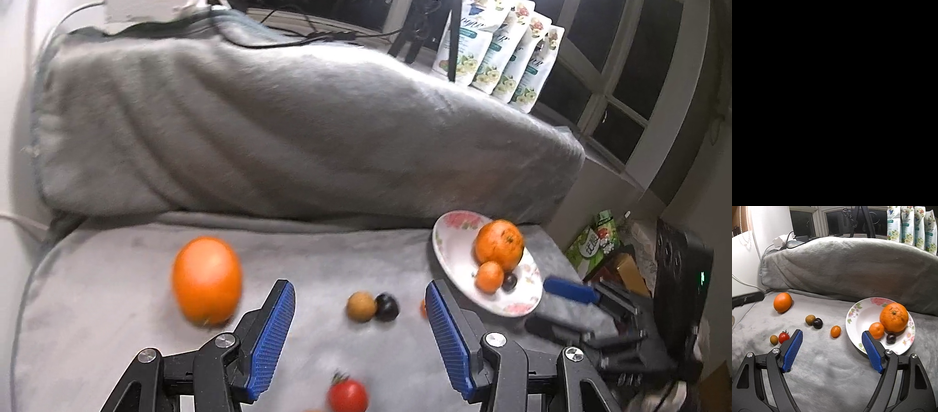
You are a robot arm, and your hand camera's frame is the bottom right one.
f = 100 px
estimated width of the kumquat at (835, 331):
25 millimetres
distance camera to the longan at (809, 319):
259 millimetres
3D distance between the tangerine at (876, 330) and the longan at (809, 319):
171 millimetres
